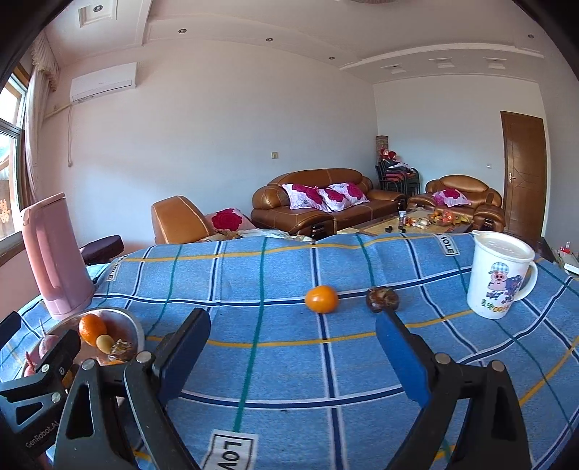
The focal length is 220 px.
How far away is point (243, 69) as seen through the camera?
6.921ft

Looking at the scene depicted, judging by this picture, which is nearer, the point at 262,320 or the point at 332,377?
the point at 332,377

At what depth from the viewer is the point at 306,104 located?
2790 mm

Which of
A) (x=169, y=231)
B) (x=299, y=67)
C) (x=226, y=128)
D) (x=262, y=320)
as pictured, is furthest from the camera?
(x=299, y=67)

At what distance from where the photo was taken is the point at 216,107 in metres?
2.106

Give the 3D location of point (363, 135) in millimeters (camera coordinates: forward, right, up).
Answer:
(3650, 1353, 2137)

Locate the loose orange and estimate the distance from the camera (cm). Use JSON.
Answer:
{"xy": [321, 298], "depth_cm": 26.4}

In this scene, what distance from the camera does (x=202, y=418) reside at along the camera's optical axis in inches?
5.29

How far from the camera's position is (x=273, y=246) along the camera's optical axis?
1.112ft

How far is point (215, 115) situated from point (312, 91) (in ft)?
5.338

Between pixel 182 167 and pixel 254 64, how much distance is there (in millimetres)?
1707

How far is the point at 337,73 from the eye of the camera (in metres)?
2.959

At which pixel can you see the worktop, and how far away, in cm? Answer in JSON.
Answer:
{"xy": [290, 362], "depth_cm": 20.1}

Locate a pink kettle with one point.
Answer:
(54, 260)

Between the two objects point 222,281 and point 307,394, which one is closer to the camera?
point 307,394

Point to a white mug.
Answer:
(499,275)

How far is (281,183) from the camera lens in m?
2.623

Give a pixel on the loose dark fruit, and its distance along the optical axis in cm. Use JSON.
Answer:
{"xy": [383, 298], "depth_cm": 25.0}

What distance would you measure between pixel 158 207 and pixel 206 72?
1951 millimetres

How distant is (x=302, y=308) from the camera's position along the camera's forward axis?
0.284 meters

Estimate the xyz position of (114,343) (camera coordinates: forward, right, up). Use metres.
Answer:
(0.181, -0.208, -0.111)

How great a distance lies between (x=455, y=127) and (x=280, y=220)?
3463mm
